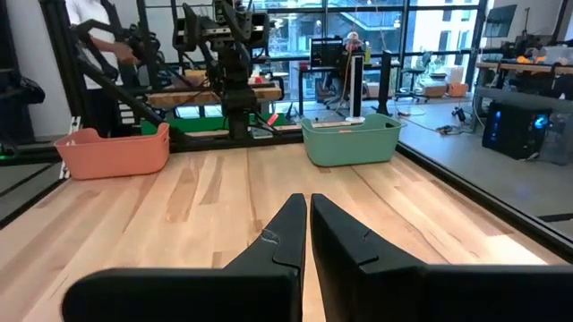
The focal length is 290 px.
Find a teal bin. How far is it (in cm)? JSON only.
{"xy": [353, 144], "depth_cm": 58.8}
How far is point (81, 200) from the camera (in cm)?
50.8
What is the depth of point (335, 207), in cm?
9.2
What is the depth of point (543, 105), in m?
2.689
